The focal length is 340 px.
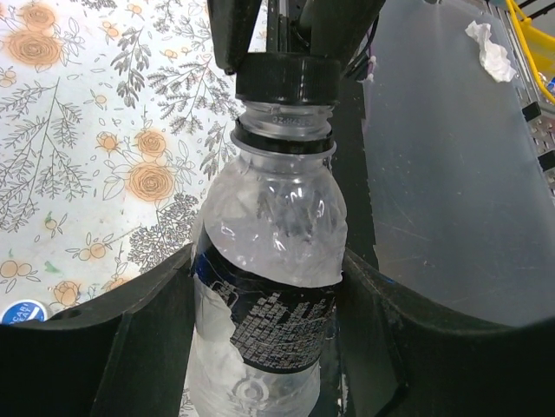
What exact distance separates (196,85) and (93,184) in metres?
0.159

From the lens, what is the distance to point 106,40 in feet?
1.163

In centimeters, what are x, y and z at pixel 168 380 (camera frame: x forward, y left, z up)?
(10.2, 3.1, -5.1)

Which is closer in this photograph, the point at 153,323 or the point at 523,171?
the point at 153,323

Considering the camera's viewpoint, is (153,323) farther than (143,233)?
No

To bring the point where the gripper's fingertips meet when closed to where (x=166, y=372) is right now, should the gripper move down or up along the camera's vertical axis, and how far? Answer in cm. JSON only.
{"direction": "down", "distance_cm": 3.0}

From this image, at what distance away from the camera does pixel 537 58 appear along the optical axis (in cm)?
96.0

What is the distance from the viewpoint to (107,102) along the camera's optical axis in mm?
329

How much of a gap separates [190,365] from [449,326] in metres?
0.107

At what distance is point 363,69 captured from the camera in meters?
0.500

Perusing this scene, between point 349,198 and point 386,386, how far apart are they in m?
0.331

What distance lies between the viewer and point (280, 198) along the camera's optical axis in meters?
0.103

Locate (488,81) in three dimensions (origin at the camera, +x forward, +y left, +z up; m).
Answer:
(0.632, -0.410, 0.245)

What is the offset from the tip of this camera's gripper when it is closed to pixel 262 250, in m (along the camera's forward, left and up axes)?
(-0.049, 0.001, 0.007)

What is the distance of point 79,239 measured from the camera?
0.276 meters

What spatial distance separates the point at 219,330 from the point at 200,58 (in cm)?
35.9

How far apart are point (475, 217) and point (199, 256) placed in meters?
0.482

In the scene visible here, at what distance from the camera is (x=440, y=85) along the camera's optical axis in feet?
1.857

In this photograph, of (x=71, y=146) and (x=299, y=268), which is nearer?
(x=299, y=268)

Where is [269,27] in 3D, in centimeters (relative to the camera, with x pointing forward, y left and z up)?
(45.7, 0.2, 24.9)

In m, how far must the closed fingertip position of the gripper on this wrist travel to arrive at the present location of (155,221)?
0.186

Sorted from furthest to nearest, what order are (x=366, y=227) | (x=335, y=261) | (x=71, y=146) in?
1. (x=366, y=227)
2. (x=71, y=146)
3. (x=335, y=261)

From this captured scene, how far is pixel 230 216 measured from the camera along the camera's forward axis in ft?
0.338

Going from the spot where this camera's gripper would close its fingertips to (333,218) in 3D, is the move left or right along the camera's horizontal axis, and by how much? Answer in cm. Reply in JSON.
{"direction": "right", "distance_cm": 2.2}

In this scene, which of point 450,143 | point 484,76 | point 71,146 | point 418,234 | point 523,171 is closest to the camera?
point 71,146

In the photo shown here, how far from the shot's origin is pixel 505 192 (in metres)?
0.525

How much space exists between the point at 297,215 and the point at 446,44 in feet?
2.237
